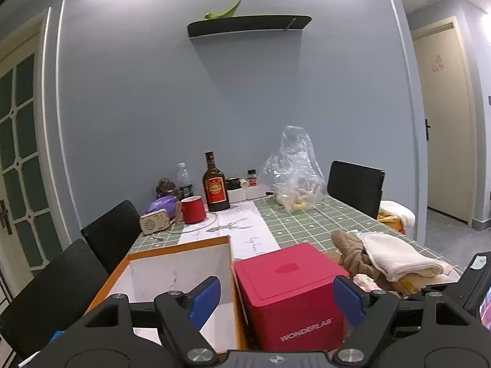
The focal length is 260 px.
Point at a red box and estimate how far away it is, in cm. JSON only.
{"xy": [293, 313], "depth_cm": 26.5}
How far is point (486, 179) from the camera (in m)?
1.85
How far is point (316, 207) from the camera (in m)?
0.93
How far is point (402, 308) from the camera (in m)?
0.08
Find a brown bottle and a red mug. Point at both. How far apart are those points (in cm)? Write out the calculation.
Brown bottle: pixel (213, 178), depth ≈ 102.2 cm
Red mug: pixel (193, 212), depth ≈ 92.8 cm
Gap in the image plane ≈ 14.9 cm
Depth gap = 102.2 - 92.8 = 9.4 cm
Straight-line distance = √(gap in the image plane² + depth gap²) = √(14.9² + 9.4²) = 17.6 cm
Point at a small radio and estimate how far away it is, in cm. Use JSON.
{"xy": [155, 221], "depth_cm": 89.3}
